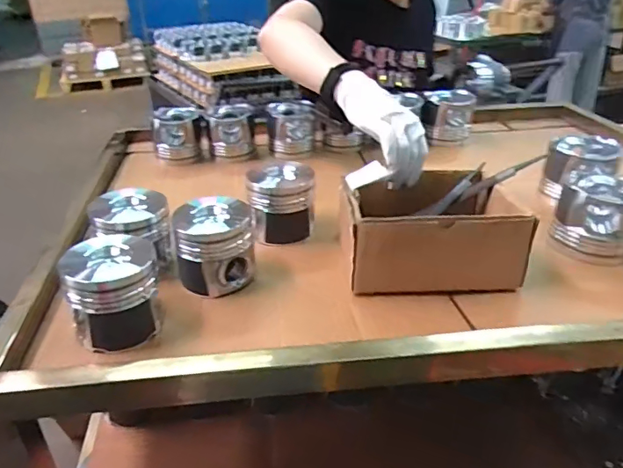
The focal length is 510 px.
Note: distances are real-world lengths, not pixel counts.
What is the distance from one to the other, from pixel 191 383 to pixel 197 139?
23.50 inches

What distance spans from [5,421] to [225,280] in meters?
0.259

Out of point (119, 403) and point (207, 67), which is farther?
point (207, 67)

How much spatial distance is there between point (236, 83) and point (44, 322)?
2.364 meters

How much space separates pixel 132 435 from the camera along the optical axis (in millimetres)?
659

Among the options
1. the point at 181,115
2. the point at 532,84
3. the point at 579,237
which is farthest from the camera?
the point at 532,84

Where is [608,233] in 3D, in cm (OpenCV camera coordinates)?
(35.1, -0.1, 62.9)

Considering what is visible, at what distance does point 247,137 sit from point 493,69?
603mm

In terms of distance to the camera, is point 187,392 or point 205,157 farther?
point 205,157

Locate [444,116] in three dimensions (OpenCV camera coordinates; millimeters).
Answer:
(253, -225, 992)

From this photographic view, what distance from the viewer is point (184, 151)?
37.46 inches

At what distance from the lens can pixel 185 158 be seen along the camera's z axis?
95.8 cm

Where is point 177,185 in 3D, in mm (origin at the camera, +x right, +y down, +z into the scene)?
(-258, -94, 956)

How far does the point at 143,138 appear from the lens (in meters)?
1.129

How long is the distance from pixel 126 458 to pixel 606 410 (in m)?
0.652

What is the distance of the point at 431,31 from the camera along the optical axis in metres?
1.206

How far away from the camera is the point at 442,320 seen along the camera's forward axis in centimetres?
56.9

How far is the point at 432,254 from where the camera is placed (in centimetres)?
58.2

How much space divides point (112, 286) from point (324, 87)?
0.416m

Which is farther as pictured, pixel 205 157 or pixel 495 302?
pixel 205 157

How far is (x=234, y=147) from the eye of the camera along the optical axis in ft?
3.265

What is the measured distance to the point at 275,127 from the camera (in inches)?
37.28

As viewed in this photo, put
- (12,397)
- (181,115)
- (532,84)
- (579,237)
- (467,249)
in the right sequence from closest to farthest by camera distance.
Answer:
1. (12,397)
2. (467,249)
3. (579,237)
4. (181,115)
5. (532,84)
